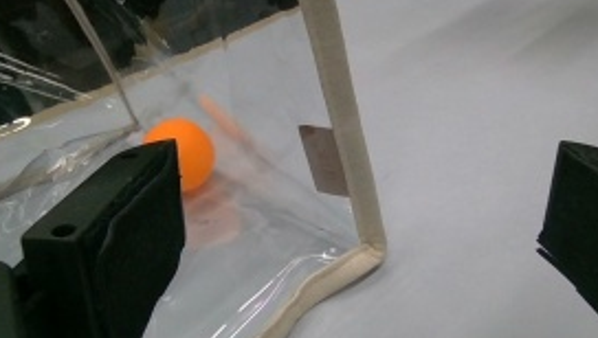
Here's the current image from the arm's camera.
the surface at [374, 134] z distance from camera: 294 millimeters.
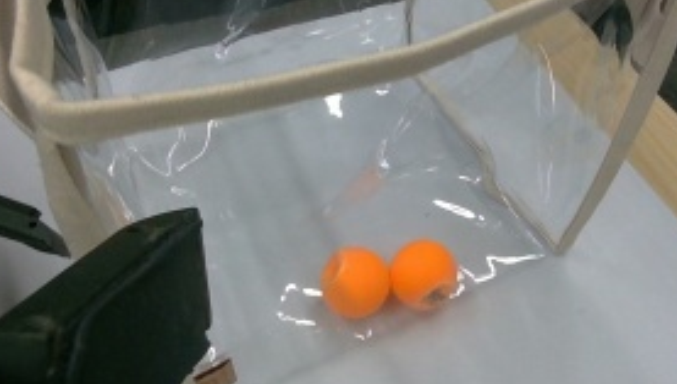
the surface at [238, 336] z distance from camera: 318 millimeters.
